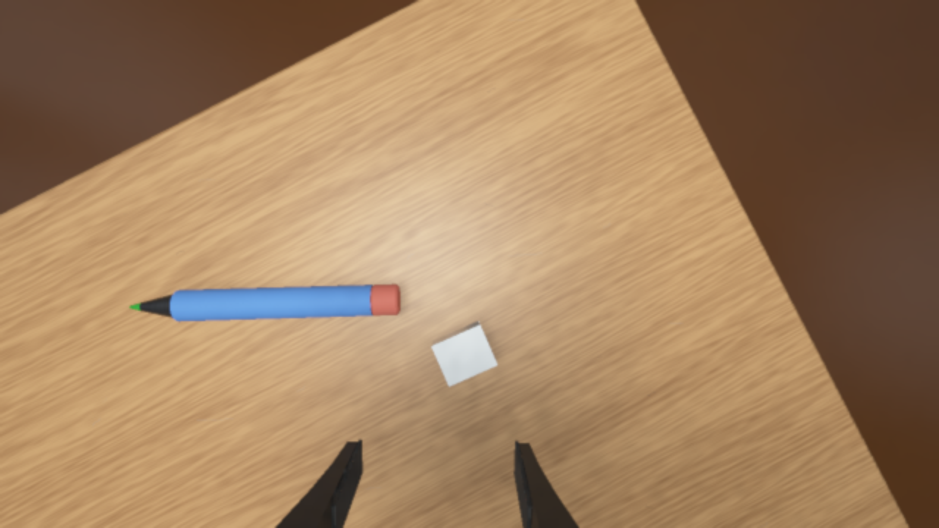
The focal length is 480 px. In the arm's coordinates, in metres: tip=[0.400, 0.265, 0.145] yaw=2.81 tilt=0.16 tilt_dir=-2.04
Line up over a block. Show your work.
Block: pixel (464, 354)
Spot straight below the gripper: (444, 383)
Offset right in the picture ≈ 0.011 m
Offset up in the picture ≈ 0.018 m
Picture right, in the arm's axes = (cos(yaw), sin(yaw)) = (cos(2.81), sin(2.81)) = (-0.946, 0.326)
Picture up, in the arm's axes = (-sin(yaw), cos(yaw)) = (-0.326, -0.946)
Move = offset right × picture right + offset up × picture up = 0.011 × (-0.946, 0.326) + 0.018 × (-0.326, -0.946) = (-0.016, -0.013) m
Target = tip + move = (0.400, 0.265) + (-0.016, -0.013) = (0.384, 0.252) m
Length of the move = √((-0.016)² + (-0.013)²) = 0.021 m
Lined up already (within 0.02 m)? 0.021 ≥ 0.02, so no
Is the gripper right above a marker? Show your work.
Marker: pixel (276, 302)
Spot straight below the gripper: (444, 383)
Offset right in the picture ≈ -0.084 m
Offset up in the picture ≈ 0.043 m
Picture right, in the arm's axes = (cos(yaw), sin(yaw)) = (cos(2.81), sin(2.81)) = (-0.946, 0.326)
Picture up, in the arm's axes = (-sin(yaw), cos(yaw)) = (-0.326, -0.946)
Move = offset right × picture right + offset up × picture up = -0.084 × (-0.946, 0.326) + 0.043 × (-0.326, -0.946) = (0.065, -0.068) m
Target = tip + move = (0.400, 0.265) + (0.065, -0.068) = (0.465, 0.197) m
Length of the move = √(0.065² + (-0.068)²) = 0.094 m
Lined up (within 0.02 m)? 0.094 ≥ 0.02, so no
